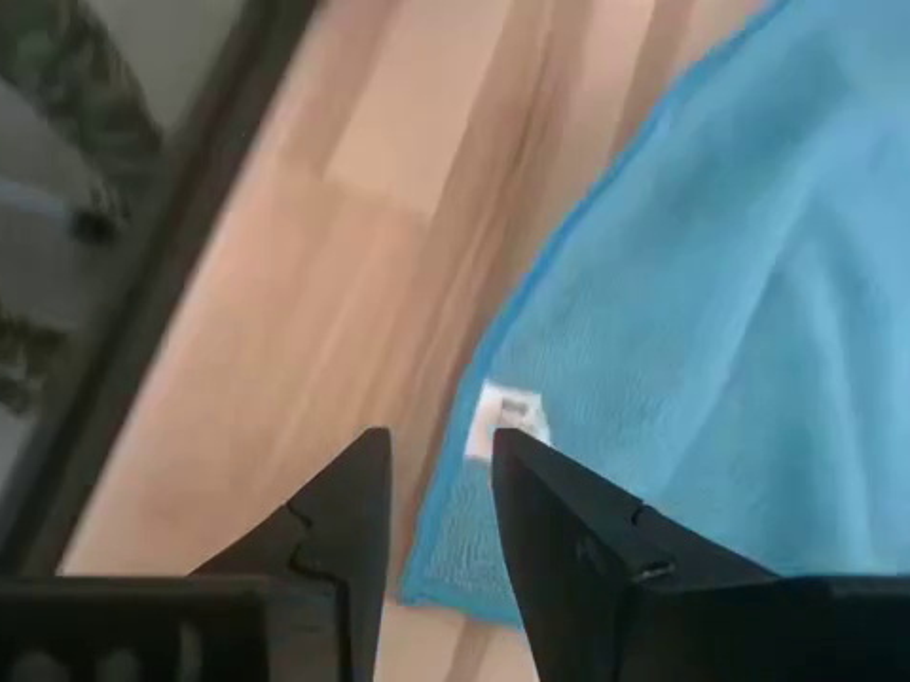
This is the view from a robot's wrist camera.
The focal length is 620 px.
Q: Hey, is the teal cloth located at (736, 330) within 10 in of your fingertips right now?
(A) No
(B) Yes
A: B
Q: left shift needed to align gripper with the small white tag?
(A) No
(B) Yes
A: A
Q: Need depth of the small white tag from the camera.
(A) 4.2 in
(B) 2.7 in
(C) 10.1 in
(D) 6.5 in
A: D
